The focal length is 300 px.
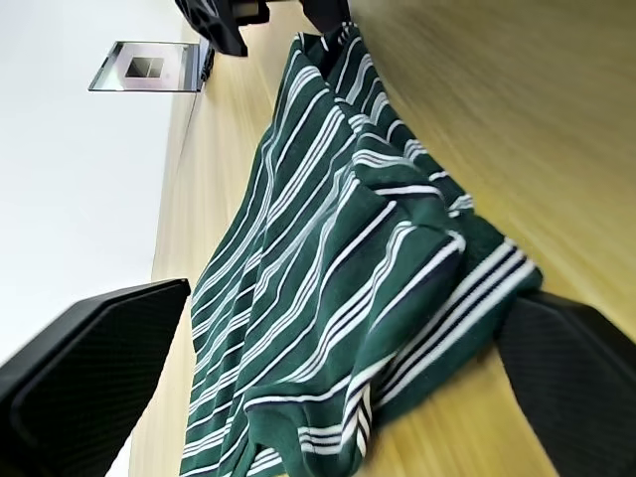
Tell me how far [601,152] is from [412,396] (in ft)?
0.299

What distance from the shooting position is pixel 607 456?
5.4 cm

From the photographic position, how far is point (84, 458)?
0.053 metres

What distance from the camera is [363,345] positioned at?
0.371 feet

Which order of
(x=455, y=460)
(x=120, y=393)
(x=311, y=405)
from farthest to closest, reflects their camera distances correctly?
1. (x=311, y=405)
2. (x=455, y=460)
3. (x=120, y=393)

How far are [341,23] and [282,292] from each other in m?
0.171

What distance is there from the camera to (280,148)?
0.219m

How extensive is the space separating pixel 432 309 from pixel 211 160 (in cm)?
41.9

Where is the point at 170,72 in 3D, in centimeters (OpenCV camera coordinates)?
(-29.0, -35.3, 57.1)

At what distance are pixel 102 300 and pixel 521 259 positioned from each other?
0.105m

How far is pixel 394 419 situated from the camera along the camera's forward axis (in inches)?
4.51

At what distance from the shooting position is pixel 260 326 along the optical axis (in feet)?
0.683

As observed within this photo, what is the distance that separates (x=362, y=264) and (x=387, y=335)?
1.31 inches

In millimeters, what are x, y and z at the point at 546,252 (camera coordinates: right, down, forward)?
(60, -1, 82)

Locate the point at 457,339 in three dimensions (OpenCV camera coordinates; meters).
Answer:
(0.043, 0.026, 0.096)

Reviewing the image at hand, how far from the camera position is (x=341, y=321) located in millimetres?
127

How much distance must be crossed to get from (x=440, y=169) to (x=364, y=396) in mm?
88

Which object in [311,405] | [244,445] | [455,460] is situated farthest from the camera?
[244,445]

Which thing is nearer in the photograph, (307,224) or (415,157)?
(415,157)

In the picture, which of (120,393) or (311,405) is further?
(311,405)

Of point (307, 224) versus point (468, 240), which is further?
point (307, 224)

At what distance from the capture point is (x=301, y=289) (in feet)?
0.584

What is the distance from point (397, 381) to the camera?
0.362 feet
